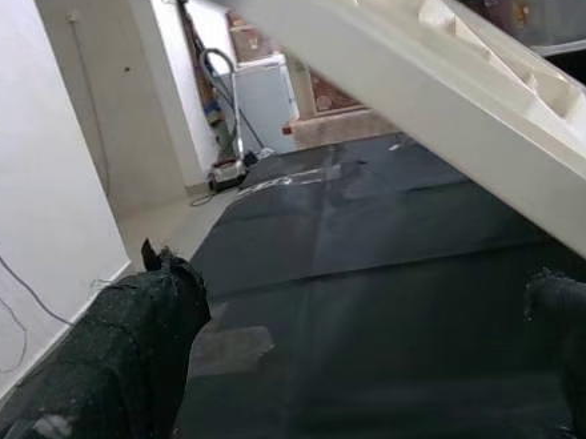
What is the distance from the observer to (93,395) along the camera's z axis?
6.5cm

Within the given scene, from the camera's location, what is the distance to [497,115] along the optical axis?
23.6 centimetres

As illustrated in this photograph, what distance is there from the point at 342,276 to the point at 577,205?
0.23 m

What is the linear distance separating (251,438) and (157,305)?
0.22 meters

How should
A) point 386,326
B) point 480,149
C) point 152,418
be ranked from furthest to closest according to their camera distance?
point 386,326 → point 480,149 → point 152,418

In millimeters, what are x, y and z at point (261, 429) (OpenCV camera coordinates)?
(-16, 111, 289)

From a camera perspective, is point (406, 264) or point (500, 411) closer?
point (500, 411)

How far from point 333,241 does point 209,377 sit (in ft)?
0.68

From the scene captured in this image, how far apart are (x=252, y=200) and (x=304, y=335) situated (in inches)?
14.39

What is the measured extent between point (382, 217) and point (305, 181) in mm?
204

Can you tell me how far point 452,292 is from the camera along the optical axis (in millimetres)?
379

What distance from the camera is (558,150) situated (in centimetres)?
24.0

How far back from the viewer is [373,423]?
0.885 feet

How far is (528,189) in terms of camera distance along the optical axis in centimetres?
24.2

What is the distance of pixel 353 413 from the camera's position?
0.28 metres

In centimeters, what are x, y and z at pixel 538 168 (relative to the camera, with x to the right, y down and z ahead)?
(11.1, -2.3, 23.7)

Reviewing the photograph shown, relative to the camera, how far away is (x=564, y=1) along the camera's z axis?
80.9 centimetres

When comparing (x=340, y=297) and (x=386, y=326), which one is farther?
(x=340, y=297)

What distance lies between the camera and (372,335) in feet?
1.14

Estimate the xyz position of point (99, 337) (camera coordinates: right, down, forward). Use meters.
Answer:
(-0.025, 0.016, 0.074)

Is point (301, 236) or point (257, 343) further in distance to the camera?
point (301, 236)

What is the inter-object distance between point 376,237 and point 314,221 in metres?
0.10

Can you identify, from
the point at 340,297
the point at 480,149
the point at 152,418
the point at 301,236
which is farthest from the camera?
the point at 301,236
